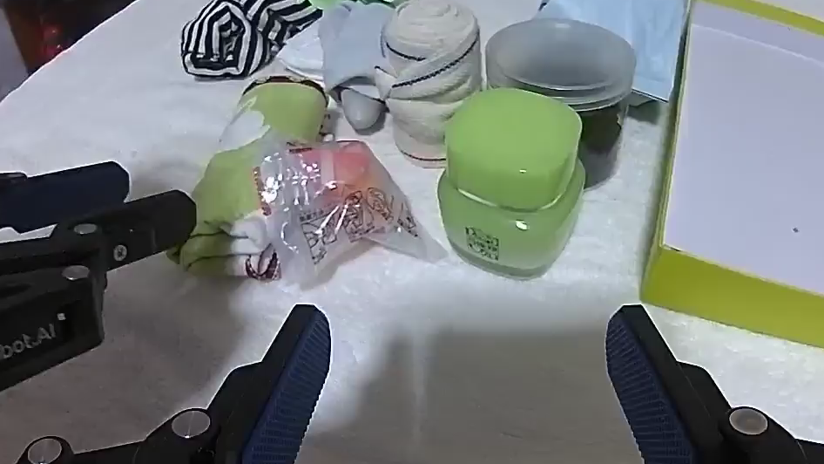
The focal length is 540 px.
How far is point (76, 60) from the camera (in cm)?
38.2
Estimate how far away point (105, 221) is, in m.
0.131
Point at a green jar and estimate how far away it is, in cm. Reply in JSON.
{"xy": [512, 179], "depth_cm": 18.0}
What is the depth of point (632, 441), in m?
0.160
